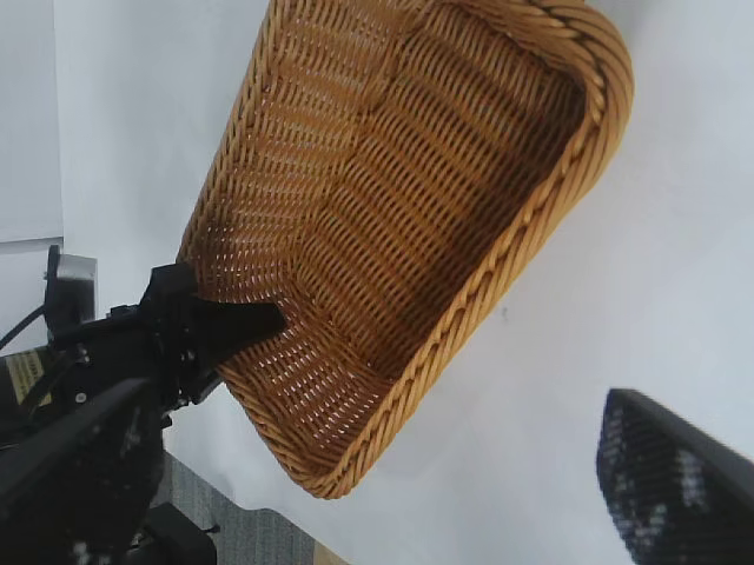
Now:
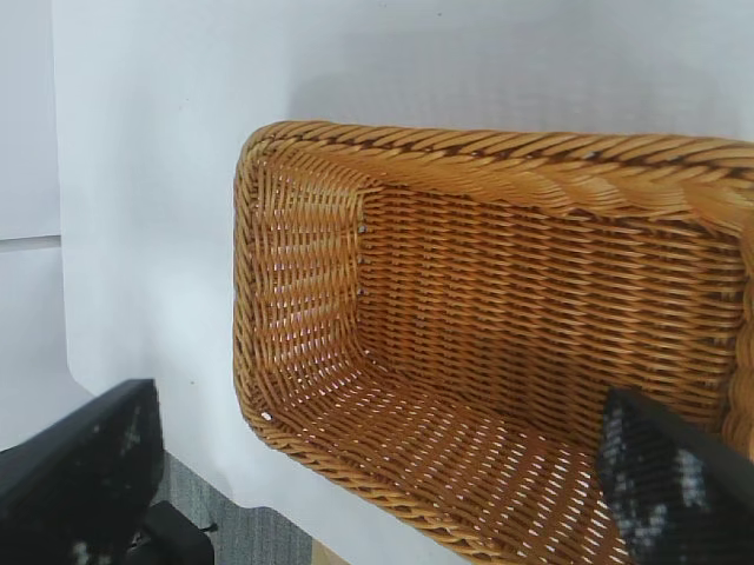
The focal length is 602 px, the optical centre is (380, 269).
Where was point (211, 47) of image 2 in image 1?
[210, 48]
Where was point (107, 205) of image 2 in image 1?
[107, 206]
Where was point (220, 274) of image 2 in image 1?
hidden
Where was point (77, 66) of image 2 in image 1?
[75, 67]
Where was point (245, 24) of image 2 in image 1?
[244, 24]
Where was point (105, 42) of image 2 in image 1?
[104, 44]
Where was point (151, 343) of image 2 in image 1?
hidden
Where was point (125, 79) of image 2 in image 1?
[124, 80]
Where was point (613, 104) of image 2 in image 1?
hidden
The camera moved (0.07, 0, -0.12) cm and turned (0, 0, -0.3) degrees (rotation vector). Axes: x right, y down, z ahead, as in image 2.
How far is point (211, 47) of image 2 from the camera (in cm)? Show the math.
Match in image 1: (210, 48)
Lens distortion: small
Corrected for the turn = (210, 48) rotated by (0, 0, 0.3) degrees = (211, 47)
Disparity in x = 211 - 211 = 0 px, too small to triangulate
Depth ≈ 48.0 cm
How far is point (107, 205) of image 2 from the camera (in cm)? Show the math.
Match in image 1: (107, 206)
Lens distortion: small
Corrected for the turn = (107, 206) rotated by (0, 0, 0.3) degrees = (107, 205)
Disparity in x = 107 - 107 = 0 px, too small to triangulate
Depth ≈ 60.5 cm
